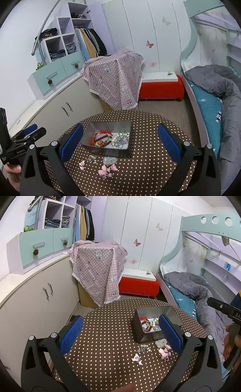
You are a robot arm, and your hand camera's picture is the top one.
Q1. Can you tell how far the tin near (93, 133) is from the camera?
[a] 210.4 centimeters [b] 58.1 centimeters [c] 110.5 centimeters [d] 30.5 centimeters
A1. d

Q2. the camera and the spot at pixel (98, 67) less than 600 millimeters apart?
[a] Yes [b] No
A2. b

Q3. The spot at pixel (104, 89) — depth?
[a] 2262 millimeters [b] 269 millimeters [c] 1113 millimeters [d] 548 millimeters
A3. c

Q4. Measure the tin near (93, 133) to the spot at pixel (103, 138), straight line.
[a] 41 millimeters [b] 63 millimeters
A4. a

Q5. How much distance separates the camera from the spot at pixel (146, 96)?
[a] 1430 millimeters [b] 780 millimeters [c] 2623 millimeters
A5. a

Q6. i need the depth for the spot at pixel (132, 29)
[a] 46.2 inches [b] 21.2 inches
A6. a

